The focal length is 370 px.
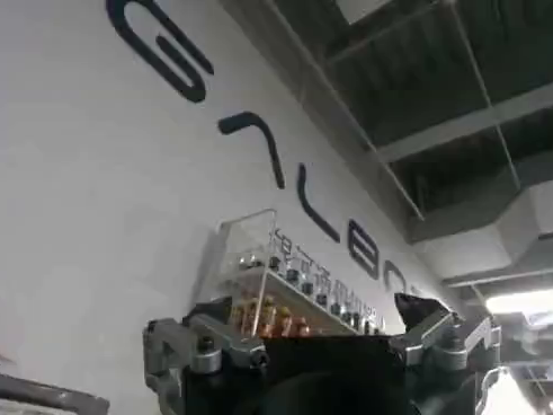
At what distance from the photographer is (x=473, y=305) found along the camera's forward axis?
4.498 metres

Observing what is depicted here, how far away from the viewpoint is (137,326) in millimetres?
1282

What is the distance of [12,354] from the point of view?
3.224ft

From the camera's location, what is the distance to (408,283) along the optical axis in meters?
3.627

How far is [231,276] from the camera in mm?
1528

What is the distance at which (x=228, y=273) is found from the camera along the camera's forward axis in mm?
1542

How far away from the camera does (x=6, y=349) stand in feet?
3.194

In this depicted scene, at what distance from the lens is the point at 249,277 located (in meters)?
1.486

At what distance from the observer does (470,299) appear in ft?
14.725
